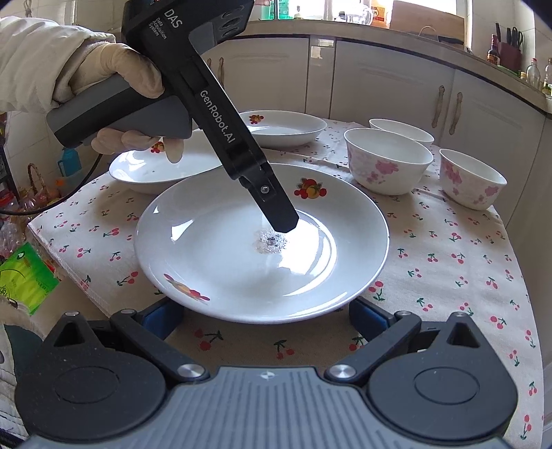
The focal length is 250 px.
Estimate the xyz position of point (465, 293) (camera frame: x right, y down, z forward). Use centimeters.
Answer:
(15.5, 4.4, 15.4)

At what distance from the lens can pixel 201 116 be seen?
4.57 inches

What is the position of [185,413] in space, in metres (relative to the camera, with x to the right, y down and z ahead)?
(-0.016, 0.036, 0.041)

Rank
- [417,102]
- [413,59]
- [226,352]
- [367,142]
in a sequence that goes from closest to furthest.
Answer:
[226,352] < [367,142] < [413,59] < [417,102]

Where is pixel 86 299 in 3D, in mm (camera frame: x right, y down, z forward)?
(-143, 50, 162)

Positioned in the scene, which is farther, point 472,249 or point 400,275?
point 472,249

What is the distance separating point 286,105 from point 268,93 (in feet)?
0.26

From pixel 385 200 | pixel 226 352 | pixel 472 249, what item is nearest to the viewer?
pixel 226 352

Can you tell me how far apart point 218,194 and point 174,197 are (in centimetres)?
4.3

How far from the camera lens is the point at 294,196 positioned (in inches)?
9.49

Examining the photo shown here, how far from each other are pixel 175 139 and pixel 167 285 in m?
0.12

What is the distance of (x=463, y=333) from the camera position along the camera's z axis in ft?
0.22

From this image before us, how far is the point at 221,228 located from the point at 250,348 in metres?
0.10

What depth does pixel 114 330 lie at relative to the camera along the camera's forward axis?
0.252ft

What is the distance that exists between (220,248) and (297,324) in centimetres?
8.0

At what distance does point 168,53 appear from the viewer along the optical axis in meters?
0.12

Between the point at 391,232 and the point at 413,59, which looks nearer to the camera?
the point at 391,232

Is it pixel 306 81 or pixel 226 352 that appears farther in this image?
pixel 306 81

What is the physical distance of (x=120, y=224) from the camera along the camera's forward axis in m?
0.22

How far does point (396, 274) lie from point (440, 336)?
0.12 metres

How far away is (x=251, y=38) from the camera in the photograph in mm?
697

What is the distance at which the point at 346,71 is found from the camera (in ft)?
2.13

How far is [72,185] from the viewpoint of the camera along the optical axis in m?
1.23
